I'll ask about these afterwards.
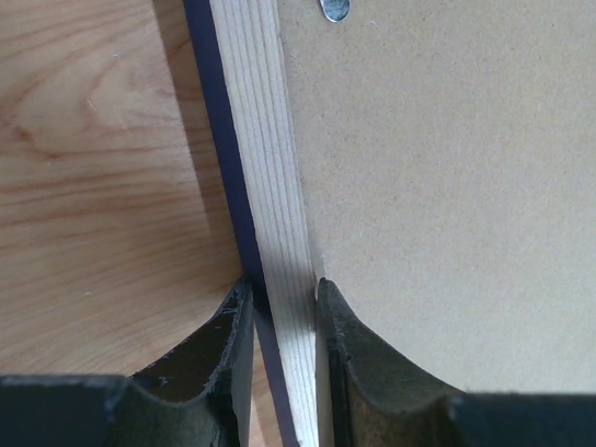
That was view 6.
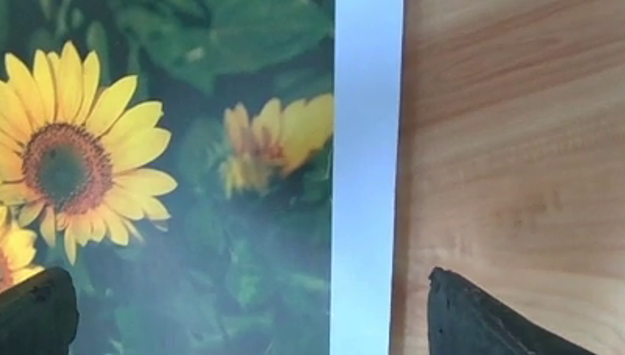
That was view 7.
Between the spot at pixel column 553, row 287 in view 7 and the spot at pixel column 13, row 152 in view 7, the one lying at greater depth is the spot at pixel column 13, row 152 in view 7.
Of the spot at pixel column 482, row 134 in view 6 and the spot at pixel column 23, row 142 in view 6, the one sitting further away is the spot at pixel column 482, row 134 in view 6.
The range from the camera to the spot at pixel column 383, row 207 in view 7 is 16.8 centimetres.
